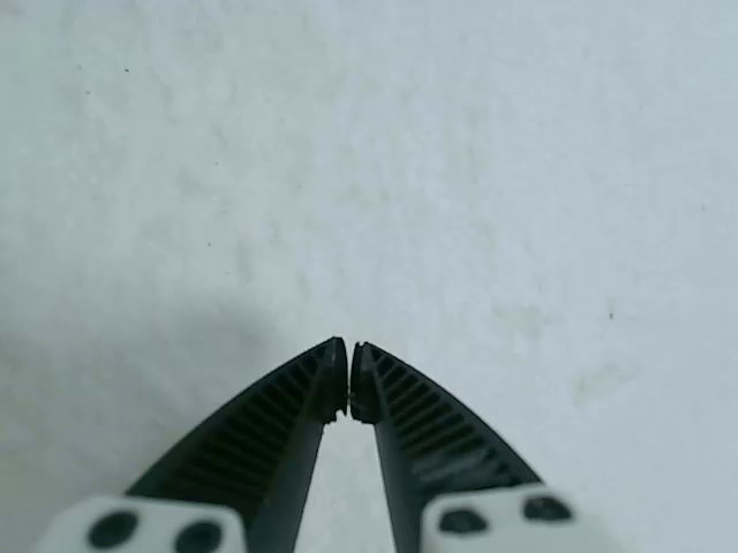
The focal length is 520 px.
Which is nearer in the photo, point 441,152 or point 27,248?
point 27,248

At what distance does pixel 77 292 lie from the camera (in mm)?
147

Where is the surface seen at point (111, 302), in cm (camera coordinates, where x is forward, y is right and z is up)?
(15.0, -7.8, -0.7)

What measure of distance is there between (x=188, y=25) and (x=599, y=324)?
201mm

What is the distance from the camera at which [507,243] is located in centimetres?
21.7

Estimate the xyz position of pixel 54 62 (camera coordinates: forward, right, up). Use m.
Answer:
(0.156, -0.098, 0.065)

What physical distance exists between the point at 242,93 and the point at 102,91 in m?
0.043

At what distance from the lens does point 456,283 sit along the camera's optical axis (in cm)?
20.5

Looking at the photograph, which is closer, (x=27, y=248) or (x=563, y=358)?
(x=27, y=248)

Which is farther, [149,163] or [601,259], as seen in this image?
[601,259]

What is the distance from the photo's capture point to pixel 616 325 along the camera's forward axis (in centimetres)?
23.5

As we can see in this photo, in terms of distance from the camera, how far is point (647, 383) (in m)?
0.238

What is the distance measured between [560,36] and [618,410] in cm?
17.3

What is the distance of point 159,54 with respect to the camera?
170 mm

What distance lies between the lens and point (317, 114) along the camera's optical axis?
0.189 metres

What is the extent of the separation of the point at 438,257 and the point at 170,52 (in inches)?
4.61

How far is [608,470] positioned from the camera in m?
0.225

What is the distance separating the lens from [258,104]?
7.10 inches

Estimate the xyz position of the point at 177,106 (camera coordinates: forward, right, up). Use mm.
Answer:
(169, -66, 55)

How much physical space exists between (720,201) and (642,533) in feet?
0.550

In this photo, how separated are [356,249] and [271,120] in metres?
0.054
